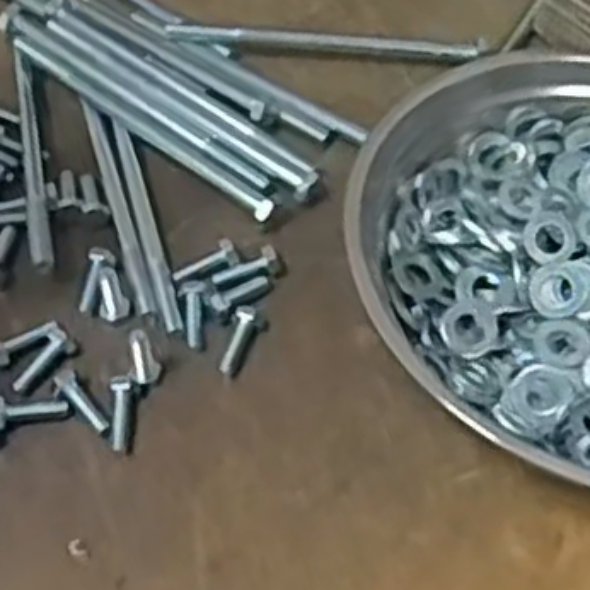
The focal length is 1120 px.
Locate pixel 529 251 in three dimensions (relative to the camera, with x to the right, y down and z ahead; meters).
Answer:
(0.101, -0.019, 0.480)

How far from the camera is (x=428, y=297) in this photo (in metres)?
0.469

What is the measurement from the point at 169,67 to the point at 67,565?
260 mm

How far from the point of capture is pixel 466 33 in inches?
23.98

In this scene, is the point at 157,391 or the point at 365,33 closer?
the point at 157,391

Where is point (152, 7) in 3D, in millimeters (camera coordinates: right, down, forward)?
(-79, -159, 612)

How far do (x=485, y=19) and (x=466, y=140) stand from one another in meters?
0.131

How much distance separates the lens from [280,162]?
541mm

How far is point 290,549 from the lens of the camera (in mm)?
432

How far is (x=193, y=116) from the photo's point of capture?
55.1cm

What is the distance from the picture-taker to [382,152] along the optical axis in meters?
0.469

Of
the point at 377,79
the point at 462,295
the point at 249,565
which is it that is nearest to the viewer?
the point at 249,565

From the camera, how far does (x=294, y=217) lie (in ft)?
1.741

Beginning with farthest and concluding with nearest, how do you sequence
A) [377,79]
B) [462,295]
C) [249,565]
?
[377,79], [462,295], [249,565]

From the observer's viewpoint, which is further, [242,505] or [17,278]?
[17,278]

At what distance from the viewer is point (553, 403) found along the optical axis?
1.456 feet

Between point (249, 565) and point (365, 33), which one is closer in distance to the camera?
point (249, 565)

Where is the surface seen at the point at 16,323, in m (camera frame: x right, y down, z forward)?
(-0.122, 0.012, 0.493)

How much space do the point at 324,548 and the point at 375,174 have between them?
0.493ft

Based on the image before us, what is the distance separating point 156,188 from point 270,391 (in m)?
0.131

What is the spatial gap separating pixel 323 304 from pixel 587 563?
0.513 ft

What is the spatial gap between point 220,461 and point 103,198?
0.149 meters

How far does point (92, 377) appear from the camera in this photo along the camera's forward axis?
0.477 metres
